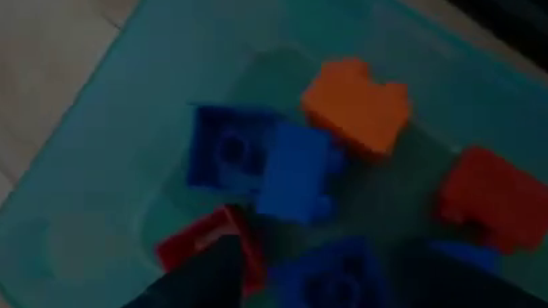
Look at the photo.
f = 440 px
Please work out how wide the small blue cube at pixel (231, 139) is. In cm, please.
2.6 cm.

